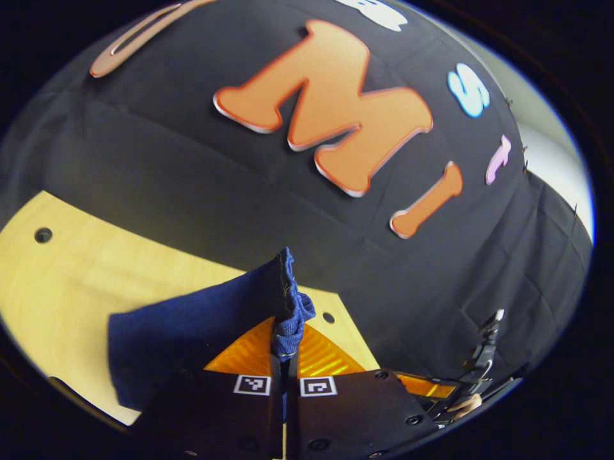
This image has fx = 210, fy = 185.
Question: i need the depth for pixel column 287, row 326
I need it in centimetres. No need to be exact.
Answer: 11

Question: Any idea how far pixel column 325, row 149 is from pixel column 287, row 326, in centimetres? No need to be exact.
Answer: 34

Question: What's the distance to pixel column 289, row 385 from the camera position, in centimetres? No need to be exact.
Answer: 6

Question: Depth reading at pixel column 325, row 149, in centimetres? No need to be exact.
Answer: 35

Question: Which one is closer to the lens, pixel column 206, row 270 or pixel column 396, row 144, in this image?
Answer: pixel column 396, row 144

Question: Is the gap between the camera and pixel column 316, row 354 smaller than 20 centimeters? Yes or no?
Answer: Yes

